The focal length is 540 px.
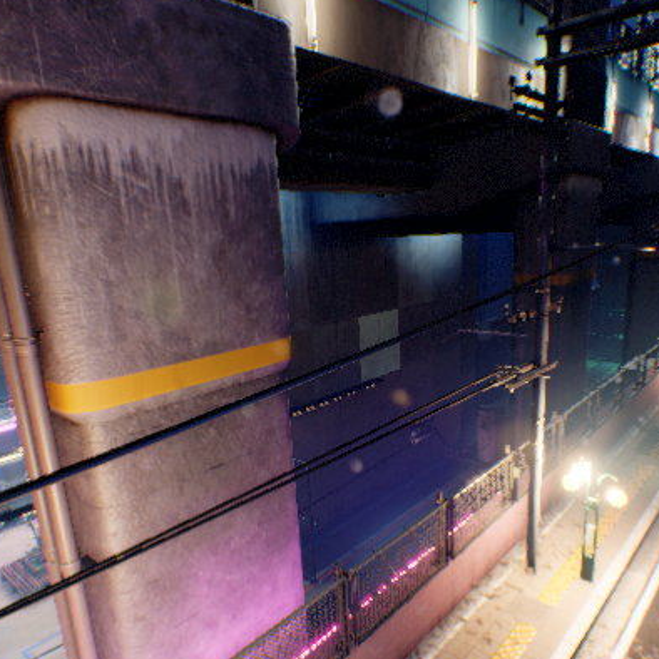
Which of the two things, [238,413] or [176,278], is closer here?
[176,278]

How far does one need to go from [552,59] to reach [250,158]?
4874mm

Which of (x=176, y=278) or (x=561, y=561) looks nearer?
(x=176, y=278)

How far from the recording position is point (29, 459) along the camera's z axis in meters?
6.36

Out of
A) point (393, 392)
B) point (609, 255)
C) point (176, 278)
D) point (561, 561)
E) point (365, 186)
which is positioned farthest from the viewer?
point (609, 255)

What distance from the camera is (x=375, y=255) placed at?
24443 millimetres

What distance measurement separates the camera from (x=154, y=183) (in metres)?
6.24

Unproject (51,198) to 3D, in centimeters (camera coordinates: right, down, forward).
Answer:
(-274, -127, 554)

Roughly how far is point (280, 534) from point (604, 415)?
37.8ft

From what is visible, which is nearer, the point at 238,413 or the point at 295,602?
the point at 238,413

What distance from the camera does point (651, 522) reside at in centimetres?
1152

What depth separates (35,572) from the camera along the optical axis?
20028 mm

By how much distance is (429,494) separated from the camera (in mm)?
25715

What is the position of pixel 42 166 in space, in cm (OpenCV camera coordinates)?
(-278, -156, 549)

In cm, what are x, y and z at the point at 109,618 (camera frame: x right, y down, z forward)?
(-278, 367, 658)

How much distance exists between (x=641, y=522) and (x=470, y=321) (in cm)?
2516

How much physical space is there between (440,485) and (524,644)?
743 inches

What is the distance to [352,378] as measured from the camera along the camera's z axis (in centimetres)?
2388

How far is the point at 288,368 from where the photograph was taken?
2102cm

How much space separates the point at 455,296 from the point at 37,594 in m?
28.1

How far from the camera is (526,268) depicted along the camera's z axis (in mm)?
16291

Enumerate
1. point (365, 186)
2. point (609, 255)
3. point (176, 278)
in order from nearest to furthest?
1. point (176, 278)
2. point (365, 186)
3. point (609, 255)

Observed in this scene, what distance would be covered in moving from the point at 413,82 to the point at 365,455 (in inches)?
702
